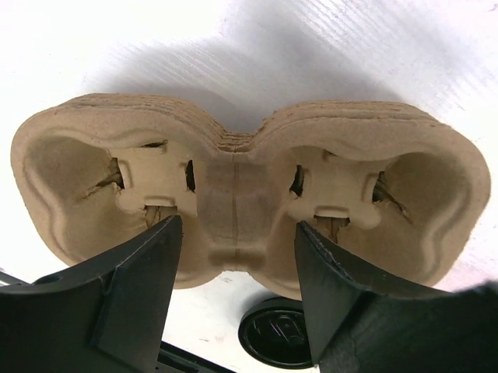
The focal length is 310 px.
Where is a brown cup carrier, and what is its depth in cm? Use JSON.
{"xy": [390, 183], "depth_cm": 16.6}
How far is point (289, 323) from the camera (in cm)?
28.2
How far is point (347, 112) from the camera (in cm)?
12.1
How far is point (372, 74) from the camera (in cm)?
16.9
